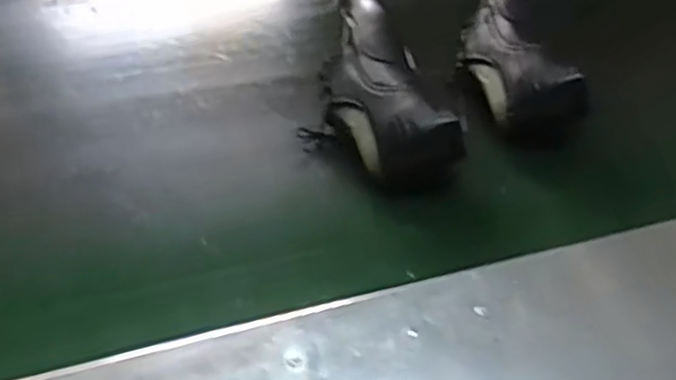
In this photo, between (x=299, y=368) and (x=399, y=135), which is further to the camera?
(x=399, y=135)

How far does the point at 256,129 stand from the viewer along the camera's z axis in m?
0.758

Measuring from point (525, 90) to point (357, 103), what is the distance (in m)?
0.181

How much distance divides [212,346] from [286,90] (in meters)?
0.358

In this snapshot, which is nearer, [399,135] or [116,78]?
[399,135]

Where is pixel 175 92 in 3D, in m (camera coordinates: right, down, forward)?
(-0.180, -0.108, 0.792)

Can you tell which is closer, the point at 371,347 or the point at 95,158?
the point at 371,347

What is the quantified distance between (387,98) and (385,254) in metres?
0.156

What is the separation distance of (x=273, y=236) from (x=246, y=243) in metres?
0.026

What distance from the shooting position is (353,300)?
22.89 inches

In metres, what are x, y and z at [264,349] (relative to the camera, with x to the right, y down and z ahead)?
(-0.056, 0.121, 0.547)

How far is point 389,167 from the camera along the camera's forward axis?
2.272 feet

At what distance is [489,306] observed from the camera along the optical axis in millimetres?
582

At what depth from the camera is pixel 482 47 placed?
0.793m

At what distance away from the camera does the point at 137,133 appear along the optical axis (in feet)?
2.454

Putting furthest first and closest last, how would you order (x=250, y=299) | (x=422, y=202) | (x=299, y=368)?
(x=422, y=202), (x=250, y=299), (x=299, y=368)

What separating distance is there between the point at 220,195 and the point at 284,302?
12.9cm

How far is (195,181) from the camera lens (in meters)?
0.702

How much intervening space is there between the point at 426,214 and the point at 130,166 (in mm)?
299

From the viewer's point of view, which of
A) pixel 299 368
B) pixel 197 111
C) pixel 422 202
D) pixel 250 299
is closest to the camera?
pixel 299 368

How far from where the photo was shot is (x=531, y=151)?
0.738 meters

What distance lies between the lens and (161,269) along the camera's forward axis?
641 mm

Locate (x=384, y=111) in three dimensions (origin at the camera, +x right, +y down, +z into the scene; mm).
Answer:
(45, -77, 700)
